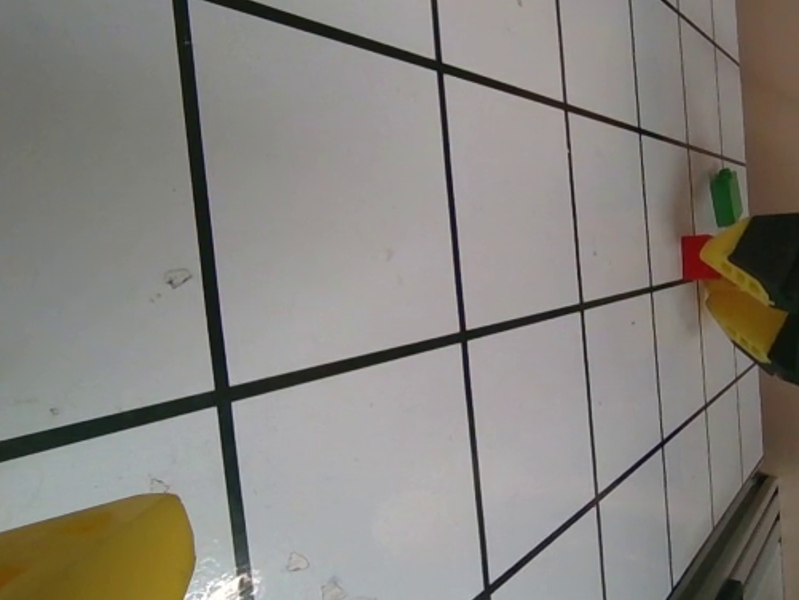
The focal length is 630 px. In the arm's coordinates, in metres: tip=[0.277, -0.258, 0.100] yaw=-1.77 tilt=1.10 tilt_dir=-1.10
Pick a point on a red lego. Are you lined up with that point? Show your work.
Red lego: pixel (692, 259)
Spot straight below the gripper: (166, 472)
Gap right in the picture ≈ 0.376 m
Gap up in the picture ≈ 0.107 m
Picture right, in the arm's axes = (cos(yaw), sin(yaw)) = (cos(-1.77), sin(-1.77)) = (-0.198, -0.980)
Picture up, in the arm's axes = (-sin(yaw), cos(yaw)) = (0.980, -0.198)
Move = gap right × picture right + gap up × picture up = 0.376 × (-0.198, -0.980) + 0.107 × (0.980, -0.198) = (0.030, -0.390) m
New position = tip + move = (0.277, -0.258) + (0.030, -0.390) = (0.307, -0.648) m
Distance to move = √(0.030² + (-0.390)²) = 0.391 m
Lined up (within 0.02 m)? 0.391 ≥ 0.02, so no
